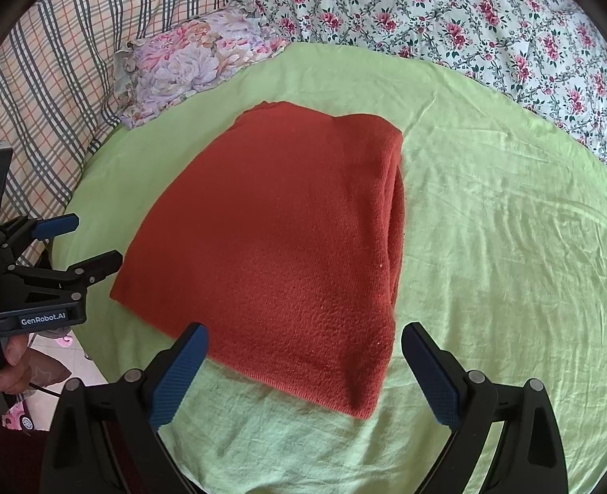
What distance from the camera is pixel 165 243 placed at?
18.5 cm

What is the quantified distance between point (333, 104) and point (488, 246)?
0.300 m

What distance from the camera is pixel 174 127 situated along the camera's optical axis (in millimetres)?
366

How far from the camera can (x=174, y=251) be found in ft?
0.592

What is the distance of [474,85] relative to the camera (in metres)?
0.299

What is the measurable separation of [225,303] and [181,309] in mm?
37

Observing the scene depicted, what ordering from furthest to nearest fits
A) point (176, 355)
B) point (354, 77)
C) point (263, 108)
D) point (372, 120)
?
point (354, 77), point (263, 108), point (372, 120), point (176, 355)

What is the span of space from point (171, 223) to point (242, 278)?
0.302 ft

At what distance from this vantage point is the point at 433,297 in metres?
0.177

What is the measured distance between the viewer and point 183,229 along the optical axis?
0.189 m

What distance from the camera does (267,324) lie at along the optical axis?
0.149m

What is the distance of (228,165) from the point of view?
22.0 cm

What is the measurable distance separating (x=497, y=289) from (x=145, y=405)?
0.831 ft

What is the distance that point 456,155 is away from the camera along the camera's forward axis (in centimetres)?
26.2

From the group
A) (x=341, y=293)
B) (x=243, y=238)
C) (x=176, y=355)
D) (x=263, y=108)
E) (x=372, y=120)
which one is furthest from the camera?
(x=263, y=108)

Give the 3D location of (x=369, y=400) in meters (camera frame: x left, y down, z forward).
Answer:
(-0.038, 0.087, 0.116)

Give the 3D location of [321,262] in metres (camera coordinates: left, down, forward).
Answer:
(-0.012, 0.010, 0.163)

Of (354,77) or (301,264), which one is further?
(354,77)

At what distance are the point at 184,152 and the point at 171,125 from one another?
13.3cm

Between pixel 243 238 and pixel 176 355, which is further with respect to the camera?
pixel 243 238

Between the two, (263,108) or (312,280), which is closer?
(312,280)

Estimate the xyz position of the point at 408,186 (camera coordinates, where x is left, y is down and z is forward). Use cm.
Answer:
(-11.1, -6.5, 23.8)

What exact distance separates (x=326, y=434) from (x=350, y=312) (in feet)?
0.290
